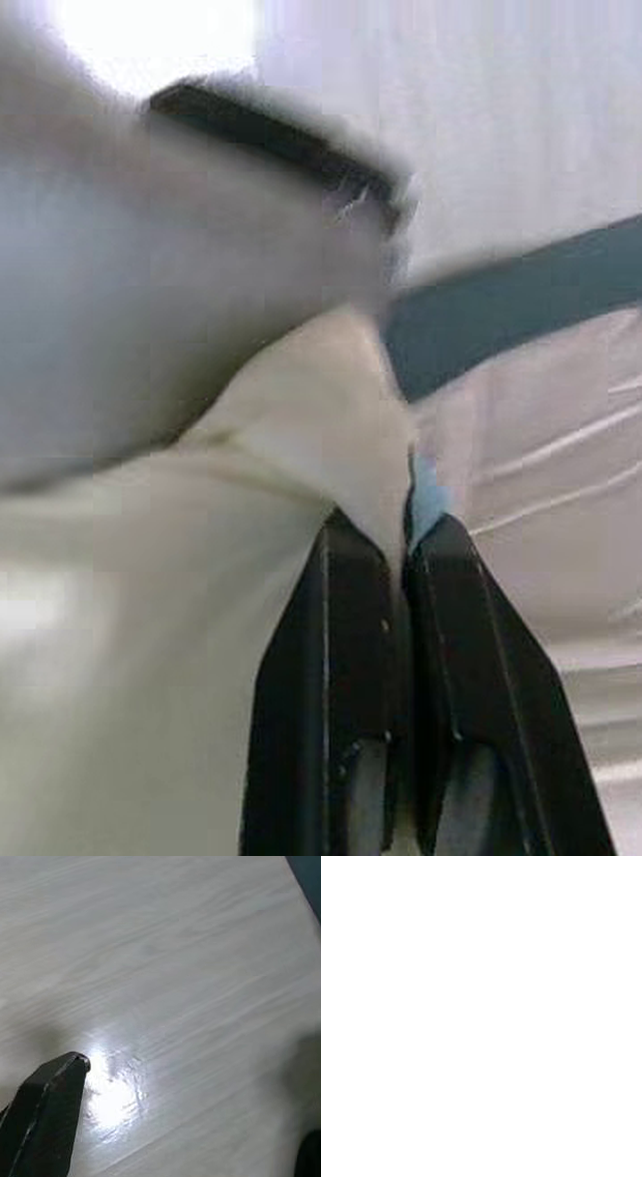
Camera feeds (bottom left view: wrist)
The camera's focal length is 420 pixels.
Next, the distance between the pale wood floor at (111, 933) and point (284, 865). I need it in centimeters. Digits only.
26.7
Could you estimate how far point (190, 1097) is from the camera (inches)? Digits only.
20.3
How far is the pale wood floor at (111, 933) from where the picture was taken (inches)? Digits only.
20.6
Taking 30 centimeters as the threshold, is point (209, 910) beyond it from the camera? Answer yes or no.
yes
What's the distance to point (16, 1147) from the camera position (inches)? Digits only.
2.8
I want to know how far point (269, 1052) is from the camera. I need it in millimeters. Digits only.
538
